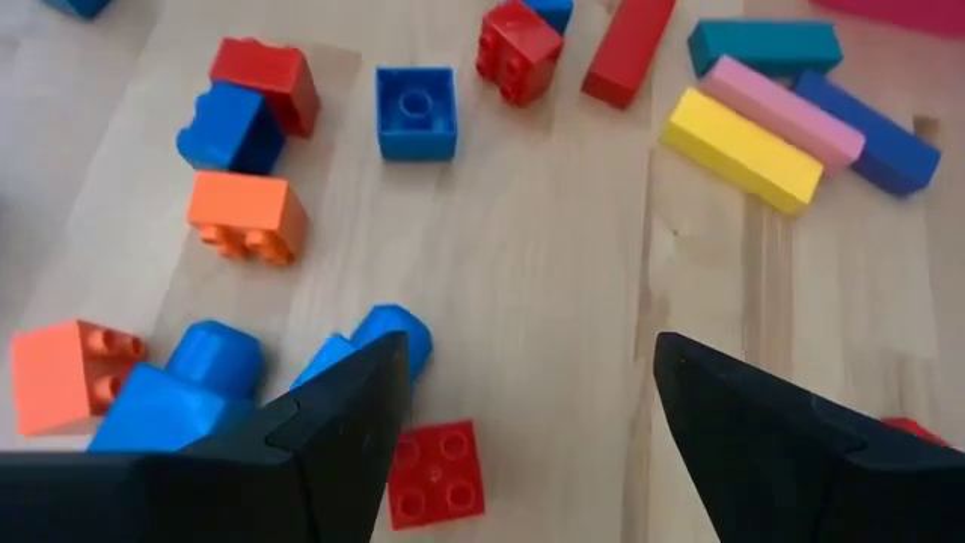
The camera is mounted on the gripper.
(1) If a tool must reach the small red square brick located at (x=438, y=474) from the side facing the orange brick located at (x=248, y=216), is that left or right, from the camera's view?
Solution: left
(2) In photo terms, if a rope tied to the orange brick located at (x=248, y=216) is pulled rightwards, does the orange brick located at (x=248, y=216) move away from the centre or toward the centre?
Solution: toward the centre
